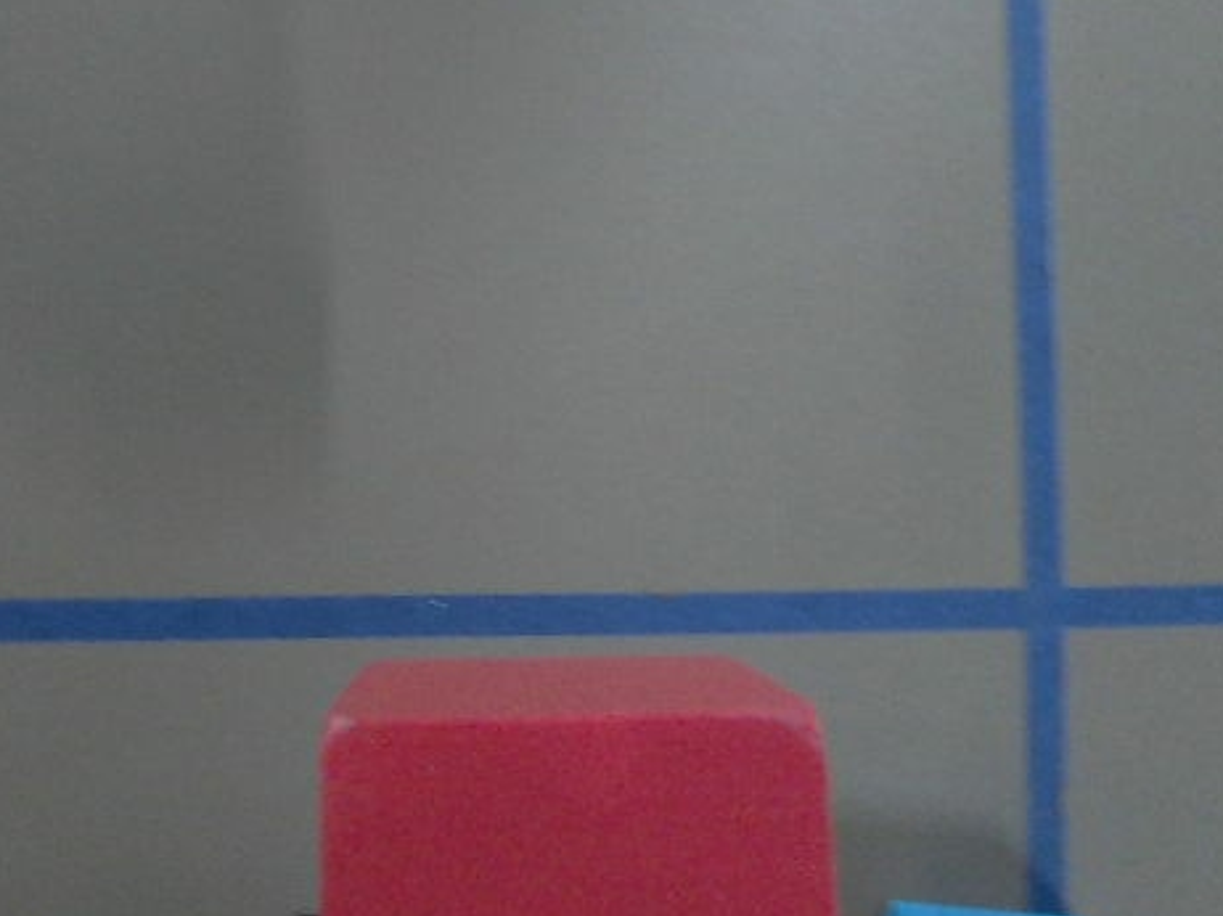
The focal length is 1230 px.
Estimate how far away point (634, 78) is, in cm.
30.7
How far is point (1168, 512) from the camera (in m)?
0.305
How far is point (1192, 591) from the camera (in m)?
0.306
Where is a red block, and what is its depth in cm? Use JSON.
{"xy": [639, 798], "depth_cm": 13.9}
